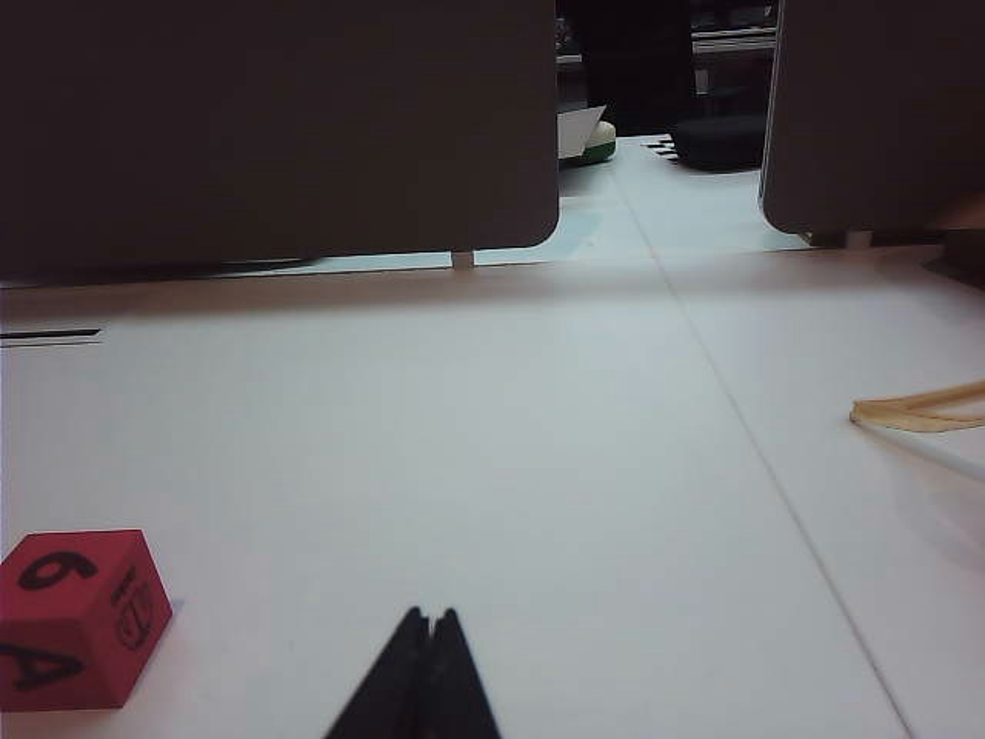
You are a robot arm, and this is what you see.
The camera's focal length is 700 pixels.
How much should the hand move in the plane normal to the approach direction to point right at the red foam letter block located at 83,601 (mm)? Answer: Left by 151 millimeters and down by 132 millimeters
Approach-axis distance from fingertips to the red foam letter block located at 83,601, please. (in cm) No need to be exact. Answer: 11 centimeters
